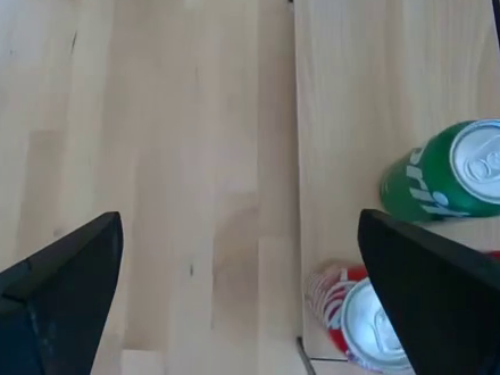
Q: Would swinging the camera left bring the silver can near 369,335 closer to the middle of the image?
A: no
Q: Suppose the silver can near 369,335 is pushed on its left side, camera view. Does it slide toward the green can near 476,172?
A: yes
